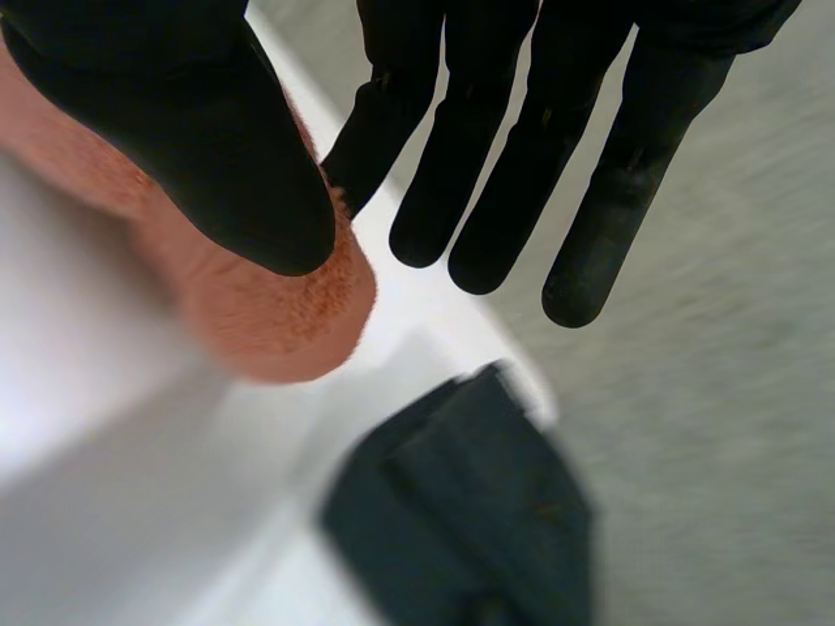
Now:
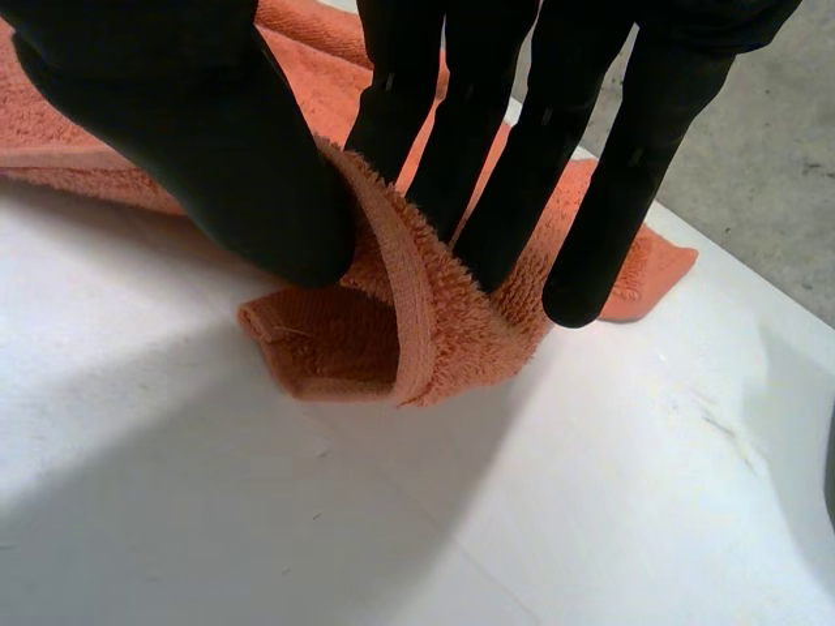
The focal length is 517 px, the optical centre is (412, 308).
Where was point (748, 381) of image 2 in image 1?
[356, 365]
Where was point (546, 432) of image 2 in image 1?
[114, 376]
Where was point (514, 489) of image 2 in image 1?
[56, 407]
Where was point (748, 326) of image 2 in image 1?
[404, 326]
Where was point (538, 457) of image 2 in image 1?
[94, 391]
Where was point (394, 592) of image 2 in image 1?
out of view
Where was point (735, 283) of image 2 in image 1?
[429, 290]
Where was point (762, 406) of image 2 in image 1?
[353, 383]
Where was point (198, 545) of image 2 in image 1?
out of view
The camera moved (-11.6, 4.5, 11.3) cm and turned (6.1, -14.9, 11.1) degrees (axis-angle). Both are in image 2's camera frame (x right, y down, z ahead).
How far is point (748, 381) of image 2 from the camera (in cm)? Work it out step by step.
In image 1: (356, 365)
Lens distortion: small
Without the rotation = (356, 365) rotated by (-6.1, 14.9, -11.1) degrees = (509, 419)
Parallax in x = 509 - 748 = -239 px
Pixels from centre = 509 - 412 = 97 px
Depth = (focal length × move right - pixels from centre × move ahead) / parallax = (517 × (-11.6) - 97 × 11.3) / (-239) = (-5997.2 - 1096.1) / (-239) = -7093.3 / (-239) = 29.7 cm
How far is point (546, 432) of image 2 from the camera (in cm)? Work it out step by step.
In image 1: (114, 376)
Lens distortion: small
Without the rotation = (114, 376) rotated by (-6.1, 14.9, -11.1) degrees = (289, 463)
Parallax in x = 289 - 546 = -257 px
Pixels from centre = 289 - 412 = -123 px
Depth = (focal length × move right - pixels from centre × move ahead) / parallax = (517 × (-11.6) - (-123) × 11.3) / (-257) = (-5997.2 - (-1389.9)) / (-257) = -4607.3 / (-257) = 17.9 cm
